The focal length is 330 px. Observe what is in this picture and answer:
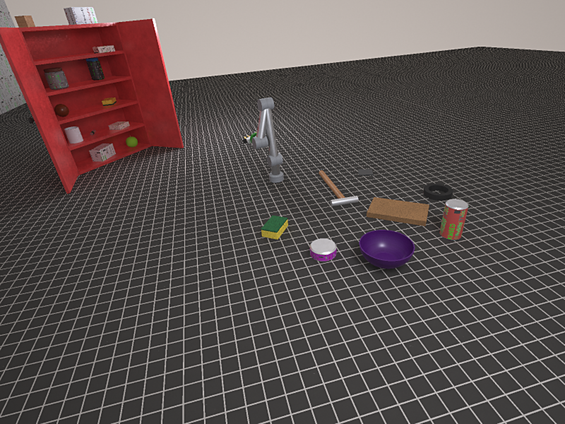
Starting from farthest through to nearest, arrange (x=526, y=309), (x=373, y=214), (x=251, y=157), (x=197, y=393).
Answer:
(x=251, y=157) → (x=373, y=214) → (x=526, y=309) → (x=197, y=393)

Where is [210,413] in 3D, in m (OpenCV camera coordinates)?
(-0.142, 0.400, 0.660)

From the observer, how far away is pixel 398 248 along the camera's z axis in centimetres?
104.4

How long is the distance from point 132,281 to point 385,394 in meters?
0.775

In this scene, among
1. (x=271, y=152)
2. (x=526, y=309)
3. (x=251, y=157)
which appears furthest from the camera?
(x=251, y=157)

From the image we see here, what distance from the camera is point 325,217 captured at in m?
1.273

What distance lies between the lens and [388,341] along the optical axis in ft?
2.539

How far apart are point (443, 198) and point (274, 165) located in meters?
0.726

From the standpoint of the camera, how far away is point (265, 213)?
52.56 inches

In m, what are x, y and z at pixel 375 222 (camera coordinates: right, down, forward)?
(0.339, 0.040, 1.214)

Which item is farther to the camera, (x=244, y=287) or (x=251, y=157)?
(x=251, y=157)

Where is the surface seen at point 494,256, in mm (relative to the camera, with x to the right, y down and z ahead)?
(640, 135, 1005)

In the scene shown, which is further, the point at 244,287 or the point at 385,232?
the point at 385,232

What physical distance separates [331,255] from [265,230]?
25.8 cm

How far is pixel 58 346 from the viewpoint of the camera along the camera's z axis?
83.1cm

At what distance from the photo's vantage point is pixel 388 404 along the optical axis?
650mm

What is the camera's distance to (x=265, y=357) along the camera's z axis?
2.500 ft

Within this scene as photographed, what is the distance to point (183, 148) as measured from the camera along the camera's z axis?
213.6 centimetres

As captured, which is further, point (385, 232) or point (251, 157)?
point (251, 157)

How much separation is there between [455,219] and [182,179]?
4.112ft

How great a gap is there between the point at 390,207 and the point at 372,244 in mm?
258

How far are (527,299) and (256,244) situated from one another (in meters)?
0.785

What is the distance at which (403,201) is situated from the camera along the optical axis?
1.290 m
